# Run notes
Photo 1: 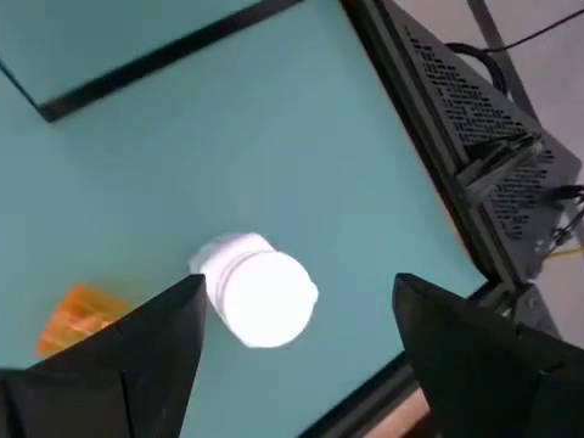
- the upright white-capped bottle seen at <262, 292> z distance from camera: 15.8 cm.
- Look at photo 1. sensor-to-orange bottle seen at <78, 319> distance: 18.1 cm.
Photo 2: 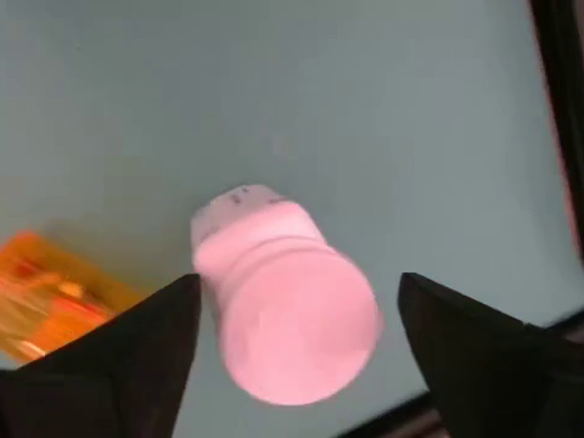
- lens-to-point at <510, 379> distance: 6.8 cm.
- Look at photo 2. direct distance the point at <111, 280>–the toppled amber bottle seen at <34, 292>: 3.0 cm.
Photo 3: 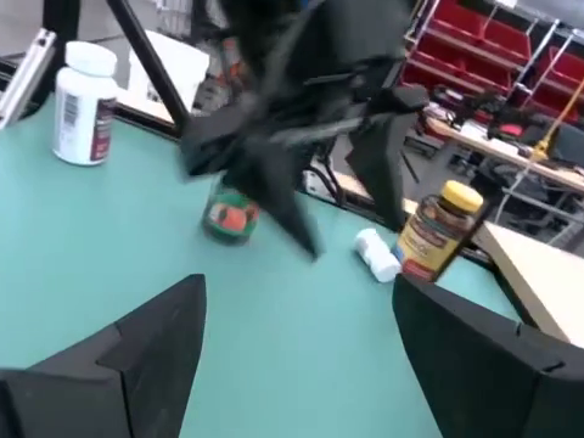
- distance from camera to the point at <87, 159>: 45.2 cm.
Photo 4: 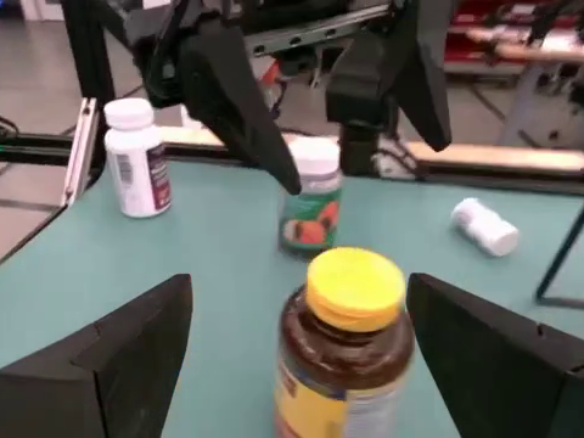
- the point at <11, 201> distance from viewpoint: 202.2 cm.
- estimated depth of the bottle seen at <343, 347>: 18.6 cm.
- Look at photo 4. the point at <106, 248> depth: 40.8 cm.
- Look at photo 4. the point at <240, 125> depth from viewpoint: 19.4 cm.
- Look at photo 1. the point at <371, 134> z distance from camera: 27.5 cm.
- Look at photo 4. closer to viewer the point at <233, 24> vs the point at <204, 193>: The point at <233, 24>.
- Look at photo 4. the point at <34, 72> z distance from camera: 375.1 cm.
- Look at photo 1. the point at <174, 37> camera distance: 22.8 cm.
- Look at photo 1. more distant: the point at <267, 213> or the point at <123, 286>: The point at <267, 213>.
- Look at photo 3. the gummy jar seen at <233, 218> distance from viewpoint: 41.9 cm.
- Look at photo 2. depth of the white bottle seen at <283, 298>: 9.3 cm.
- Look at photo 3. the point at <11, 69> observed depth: 55.6 cm.
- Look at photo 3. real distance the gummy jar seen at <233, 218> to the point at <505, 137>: 245.1 cm.
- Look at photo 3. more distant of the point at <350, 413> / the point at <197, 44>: The point at <197, 44>.
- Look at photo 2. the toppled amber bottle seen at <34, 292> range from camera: 12.3 cm.
